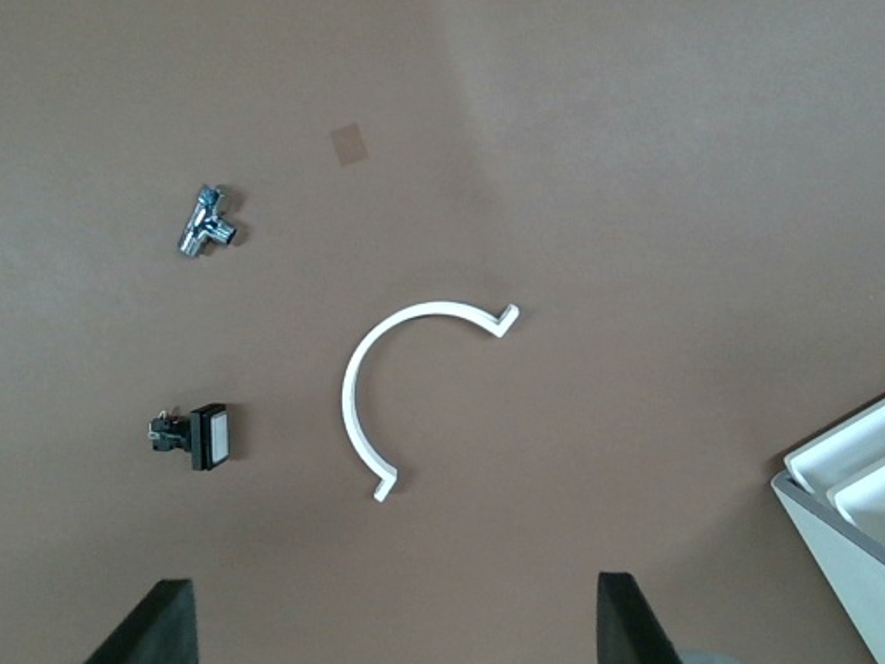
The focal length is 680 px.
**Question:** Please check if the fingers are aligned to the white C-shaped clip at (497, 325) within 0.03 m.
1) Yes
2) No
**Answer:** 2) No

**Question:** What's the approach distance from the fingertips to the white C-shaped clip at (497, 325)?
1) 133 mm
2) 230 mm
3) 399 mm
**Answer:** 3) 399 mm

